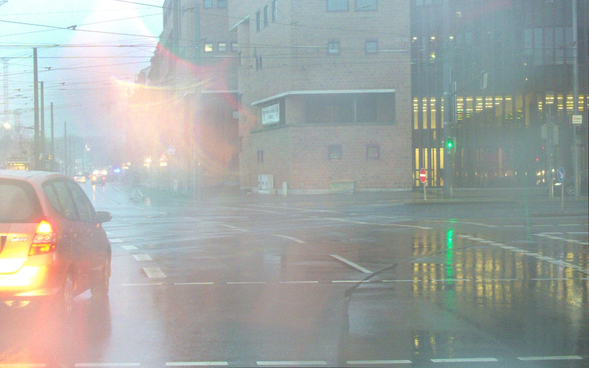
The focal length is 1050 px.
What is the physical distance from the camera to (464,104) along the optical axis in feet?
190

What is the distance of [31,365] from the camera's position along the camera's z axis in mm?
9305

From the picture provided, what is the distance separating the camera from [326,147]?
219 ft

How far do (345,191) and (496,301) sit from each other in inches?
931

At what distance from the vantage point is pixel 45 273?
371 inches

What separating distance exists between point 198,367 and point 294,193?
5920cm

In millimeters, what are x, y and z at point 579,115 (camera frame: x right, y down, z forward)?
(11397, -2549, 41839)

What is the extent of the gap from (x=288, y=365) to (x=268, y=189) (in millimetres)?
65803

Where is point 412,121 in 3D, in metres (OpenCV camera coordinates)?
(7.58, -3.67, 66.35)

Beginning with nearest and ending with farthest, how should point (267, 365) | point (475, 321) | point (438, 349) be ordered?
point (267, 365) < point (438, 349) < point (475, 321)

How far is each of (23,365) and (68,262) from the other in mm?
992

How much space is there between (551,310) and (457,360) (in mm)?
35093

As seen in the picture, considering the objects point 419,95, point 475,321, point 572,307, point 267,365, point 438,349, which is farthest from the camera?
point 419,95

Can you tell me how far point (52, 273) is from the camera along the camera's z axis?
9.49 metres

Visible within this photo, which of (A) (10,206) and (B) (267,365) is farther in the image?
(A) (10,206)

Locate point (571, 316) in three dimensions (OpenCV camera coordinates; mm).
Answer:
(10996, 5352, 41427)

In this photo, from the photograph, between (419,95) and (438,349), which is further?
(419,95)

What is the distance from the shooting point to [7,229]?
940cm

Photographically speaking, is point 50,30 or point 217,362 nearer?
point 217,362

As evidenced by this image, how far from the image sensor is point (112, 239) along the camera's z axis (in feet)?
31.4

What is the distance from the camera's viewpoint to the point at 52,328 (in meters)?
9.43

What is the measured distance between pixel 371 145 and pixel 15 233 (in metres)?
57.7

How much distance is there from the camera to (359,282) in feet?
46.4
